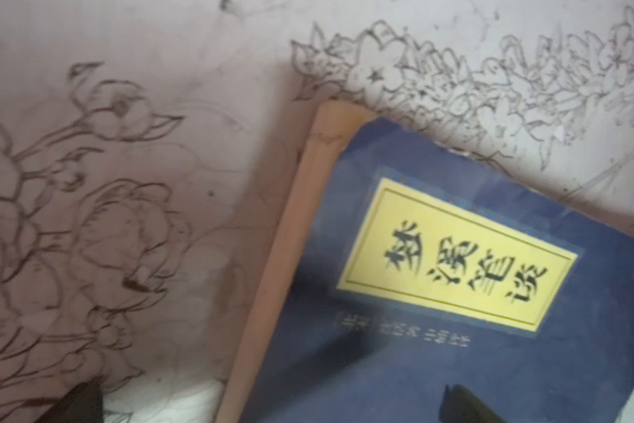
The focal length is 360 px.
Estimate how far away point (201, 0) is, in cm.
8.5
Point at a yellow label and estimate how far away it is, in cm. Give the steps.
Position in the image: (431, 256)
Endpoints: (441, 310), (479, 215)
Apparent size = √((479 - 441)² + (310 - 215)²) = 102 px
True size ≈ 3.0 cm
Distance from the camera = focal length · true size / apparent size = 360 · 3.0 / 102 = 10.6 cm
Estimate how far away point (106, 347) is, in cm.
9.5
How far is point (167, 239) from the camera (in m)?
0.094
